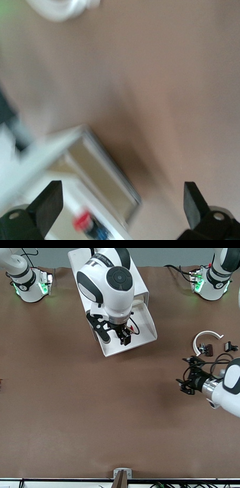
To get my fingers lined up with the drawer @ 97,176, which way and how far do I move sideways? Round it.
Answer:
4 inches left
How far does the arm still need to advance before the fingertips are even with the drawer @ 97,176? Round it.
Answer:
Roughly 15 inches
